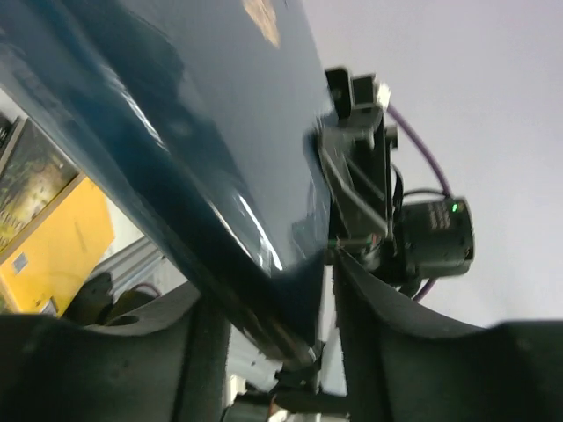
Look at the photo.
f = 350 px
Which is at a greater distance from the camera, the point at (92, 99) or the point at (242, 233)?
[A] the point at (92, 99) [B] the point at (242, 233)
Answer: B
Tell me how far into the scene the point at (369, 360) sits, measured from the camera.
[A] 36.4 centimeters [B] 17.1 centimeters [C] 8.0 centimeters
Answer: C
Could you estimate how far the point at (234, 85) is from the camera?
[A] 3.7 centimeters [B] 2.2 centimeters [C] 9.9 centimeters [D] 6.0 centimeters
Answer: C
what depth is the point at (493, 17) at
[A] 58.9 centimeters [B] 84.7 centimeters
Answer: A
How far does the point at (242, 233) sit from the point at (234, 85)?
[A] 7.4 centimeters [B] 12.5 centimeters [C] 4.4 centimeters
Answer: C
